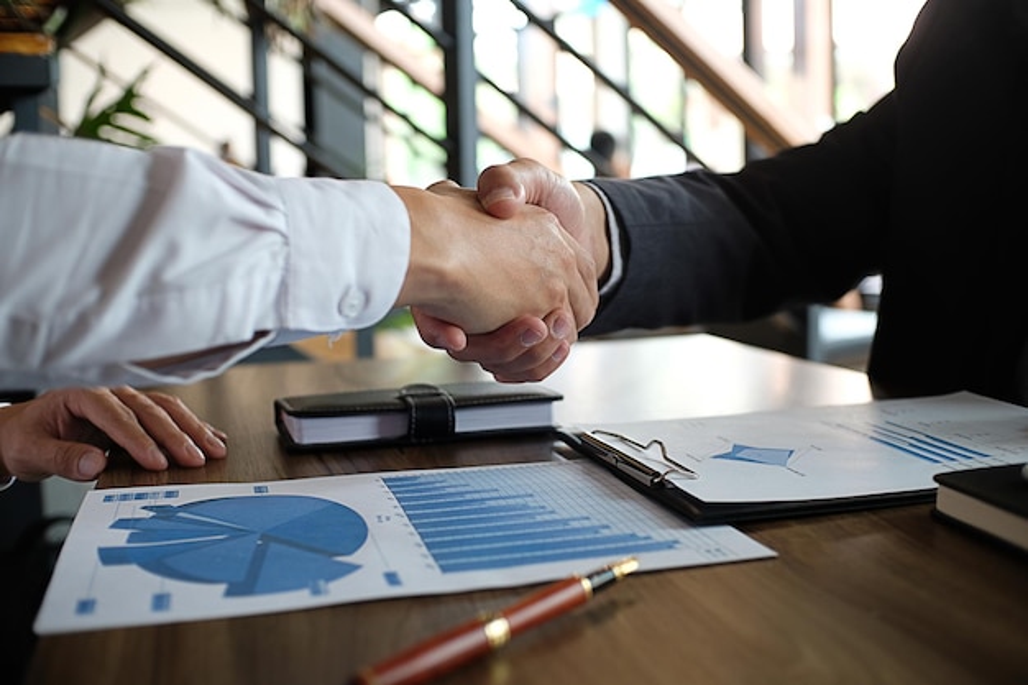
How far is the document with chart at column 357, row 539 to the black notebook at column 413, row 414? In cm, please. About 17.5cm.
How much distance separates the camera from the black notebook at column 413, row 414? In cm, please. About 84.3cm.
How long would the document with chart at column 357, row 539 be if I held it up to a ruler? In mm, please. About 300mm.
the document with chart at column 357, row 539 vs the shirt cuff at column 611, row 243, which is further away The shirt cuff.
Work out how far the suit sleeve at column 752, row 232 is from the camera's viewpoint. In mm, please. About 1095mm.
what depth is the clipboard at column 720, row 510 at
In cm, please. About 69.6cm.
